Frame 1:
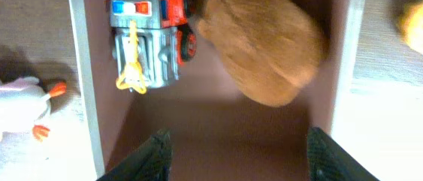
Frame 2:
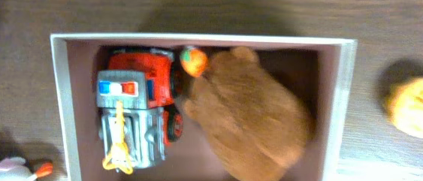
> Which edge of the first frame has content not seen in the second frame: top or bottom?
bottom
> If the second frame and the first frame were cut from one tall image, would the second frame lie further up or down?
up
